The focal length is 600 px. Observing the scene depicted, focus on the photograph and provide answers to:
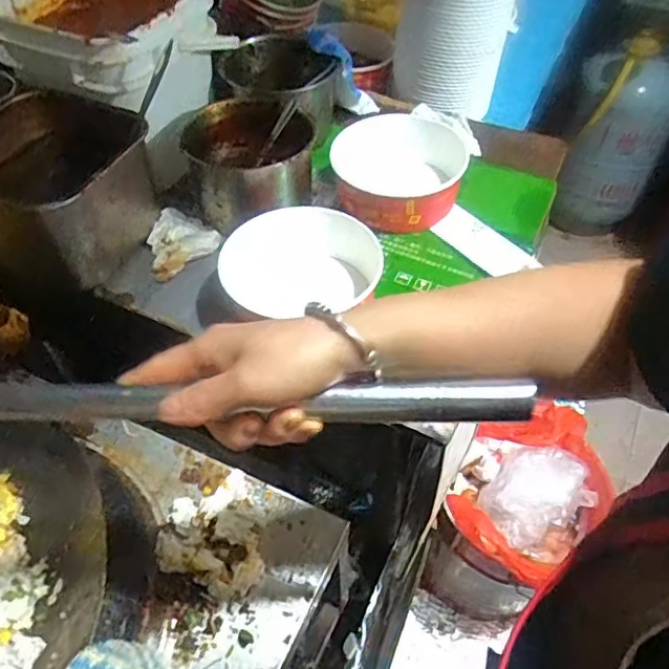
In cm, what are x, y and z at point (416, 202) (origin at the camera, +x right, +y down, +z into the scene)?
(8.8, -14.1, 64.2)

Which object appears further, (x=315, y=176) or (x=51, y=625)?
(x=315, y=176)

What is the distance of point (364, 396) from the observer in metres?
0.337

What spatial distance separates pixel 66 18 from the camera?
674 mm

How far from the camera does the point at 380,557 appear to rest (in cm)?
99.0

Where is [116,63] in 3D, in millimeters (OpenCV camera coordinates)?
(-211, -263, 581)

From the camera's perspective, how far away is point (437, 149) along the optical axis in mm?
712

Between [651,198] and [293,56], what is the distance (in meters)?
1.154

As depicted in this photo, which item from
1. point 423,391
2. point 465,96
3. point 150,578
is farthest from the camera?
point 465,96

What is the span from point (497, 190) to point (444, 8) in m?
0.329

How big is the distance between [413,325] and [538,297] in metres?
0.074

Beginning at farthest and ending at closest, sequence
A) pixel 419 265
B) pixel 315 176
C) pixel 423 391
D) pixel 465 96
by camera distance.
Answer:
pixel 465 96
pixel 315 176
pixel 419 265
pixel 423 391

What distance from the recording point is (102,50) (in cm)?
57.0

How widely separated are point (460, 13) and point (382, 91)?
185mm

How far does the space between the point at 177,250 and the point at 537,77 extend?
0.834 meters

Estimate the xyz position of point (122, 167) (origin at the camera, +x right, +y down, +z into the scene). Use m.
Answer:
(-0.207, -0.163, 0.584)

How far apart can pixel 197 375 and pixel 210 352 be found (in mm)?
19

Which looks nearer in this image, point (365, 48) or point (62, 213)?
point (62, 213)

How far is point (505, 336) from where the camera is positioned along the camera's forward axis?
335 millimetres

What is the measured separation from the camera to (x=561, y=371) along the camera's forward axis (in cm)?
34.3

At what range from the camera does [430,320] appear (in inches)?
13.07

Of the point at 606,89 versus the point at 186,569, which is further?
the point at 606,89

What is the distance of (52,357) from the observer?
736mm
